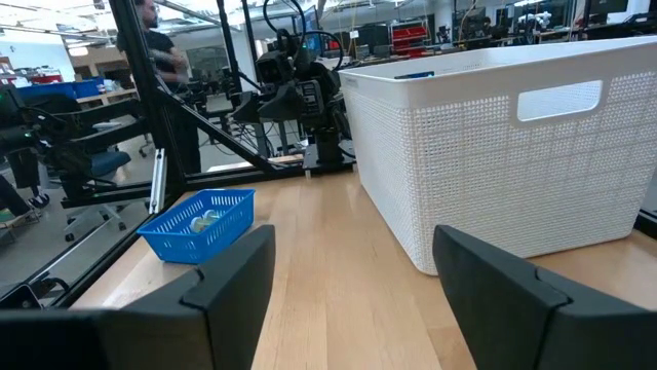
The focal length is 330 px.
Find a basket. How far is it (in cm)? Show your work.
Pixel: (181, 246)
Opposite edges: (156, 254), (254, 193)
Size in the image = sqrt((254 - 156)^2 + (254 - 193)^2) = 115 px
Physical size: about 16.8 cm
Distance = focal length * physical size / size in the image = 330 * 16.8 / 115 = 48.2 cm
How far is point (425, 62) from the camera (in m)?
0.623
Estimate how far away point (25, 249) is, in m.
2.676
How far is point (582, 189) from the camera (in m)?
0.351
